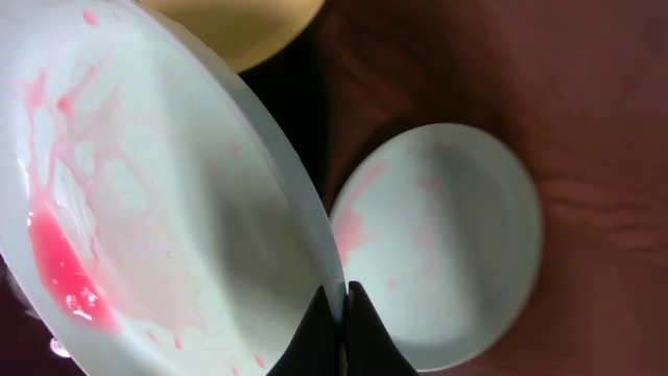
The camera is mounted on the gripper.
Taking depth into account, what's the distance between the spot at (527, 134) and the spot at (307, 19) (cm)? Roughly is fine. Roughly 21 centimeters
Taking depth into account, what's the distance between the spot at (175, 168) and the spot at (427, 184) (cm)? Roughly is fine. Roughly 20 centimeters
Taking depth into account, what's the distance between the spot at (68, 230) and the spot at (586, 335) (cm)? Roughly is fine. Roughly 43 centimeters
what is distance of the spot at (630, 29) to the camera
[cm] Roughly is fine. Roughly 32 centimeters
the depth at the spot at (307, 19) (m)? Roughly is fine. Roughly 0.23 meters
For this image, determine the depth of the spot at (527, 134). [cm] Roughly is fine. Roughly 29 centimeters
